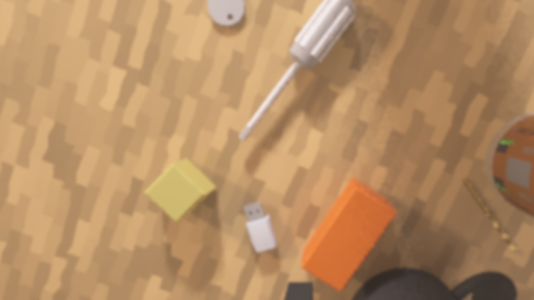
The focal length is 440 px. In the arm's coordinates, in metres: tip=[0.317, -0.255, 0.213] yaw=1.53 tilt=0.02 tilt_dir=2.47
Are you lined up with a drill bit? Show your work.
Drill bit: pixel (488, 213)
Spot straight below the gripper: (359, 196)
Gap right in the image ~ 0.095 m
Gap up in the image ~ -0.020 m
Image right, in the arm's axes = (cos(yaw), sin(yaw)) = (cos(1.53), sin(1.53)) = (0.041, 0.999)
Image up, in the arm's axes = (-sin(yaw), cos(yaw)) = (-0.999, 0.041)
Move = gap right * image right + gap up * image up = 0.095 * (0.041, 0.999) + (-0.020) * (-0.999, 0.041) = (0.024, 0.094) m
Target = tip + move = (0.317, -0.255) + (0.024, 0.094) = (0.341, -0.161) m
Length of the move = sqrt(0.024**2 + 0.094**2) = 0.097 m
Lined up (within 0.02 m)? 0.097 >= 0.02, so no
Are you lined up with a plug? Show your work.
Plug: pixel (259, 228)
Spot straight below the gripper: (359, 196)
Gap right in the image ~ -0.069 m
Gap up in the image ~ -0.029 m
Image right, in the arm's axes = (cos(yaw), sin(yaw)) = (cos(1.53), sin(1.53)) = (0.041, 0.999)
Image up, in the arm's axes = (-sin(yaw), cos(yaw)) = (-0.999, 0.041)
Move = gap right * image right + gap up * image up = -0.069 * (0.041, 0.999) + (-0.029) * (-0.999, 0.041) = (0.026, -0.070) m
Target = tip + move = (0.317, -0.255) + (0.026, -0.070) = (0.343, -0.325) m
Length of the move = sqrt(0.026**2 + (-0.070)**2) = 0.075 m
Lined up (within 0.02 m)? 0.075 >= 0.02, so no
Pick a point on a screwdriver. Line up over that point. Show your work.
Screwdriver: pixel (310, 46)
Spot straight below the gripper: (359, 196)
Gap right in the image ~ -0.031 m
Gap up in the image ~ 0.092 m
Image right, in the arm's axes = (cos(yaw), sin(yaw)) = (cos(1.53), sin(1.53)) = (0.041, 0.999)
Image up, in the arm's axes = (-sin(yaw), cos(yaw)) = (-0.999, 0.041)
Move = gap right * image right + gap up * image up = -0.031 * (0.041, 0.999) + 0.092 * (-0.999, 0.041) = (-0.093, -0.027) m
Target = tip + move = (0.317, -0.255) + (-0.093, -0.027) = (0.224, -0.282) m
Length of the move = sqrt((-0.093)**2 + (-0.027)**2) = 0.097 m
Lined up before moving (within 0.02 m)? 0.097 >= 0.02, so no
